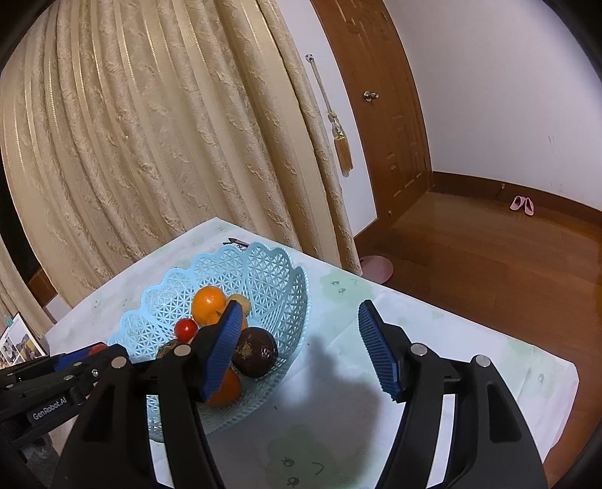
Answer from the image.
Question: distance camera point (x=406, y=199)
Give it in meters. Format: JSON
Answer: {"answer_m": 1.707}

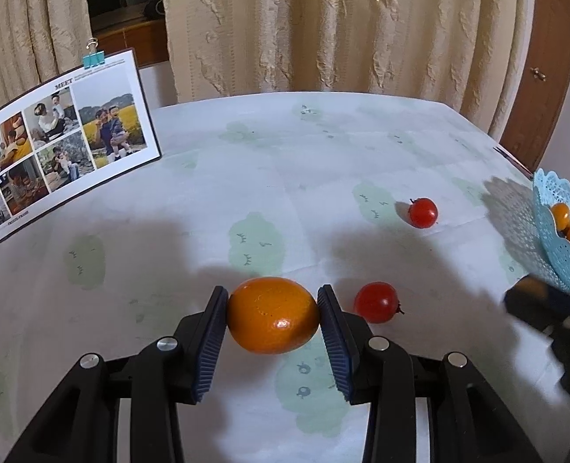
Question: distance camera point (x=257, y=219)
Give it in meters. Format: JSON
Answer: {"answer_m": 0.228}

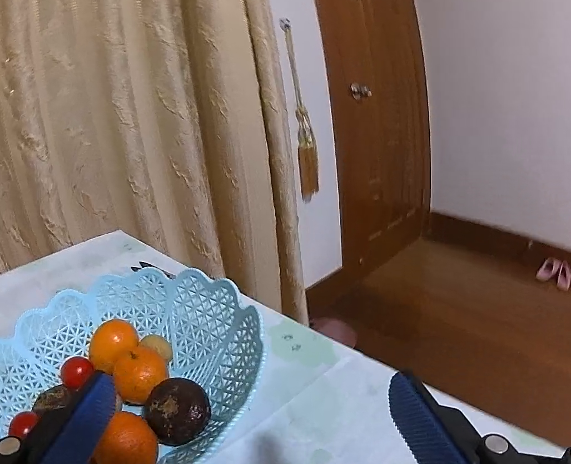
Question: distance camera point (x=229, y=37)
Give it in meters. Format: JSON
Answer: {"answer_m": 0.798}

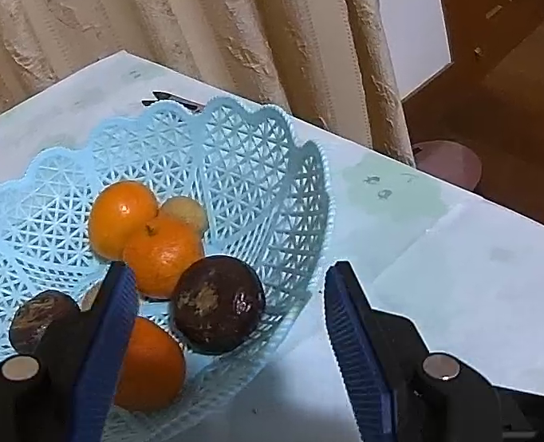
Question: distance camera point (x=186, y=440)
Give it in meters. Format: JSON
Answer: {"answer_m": 0.176}

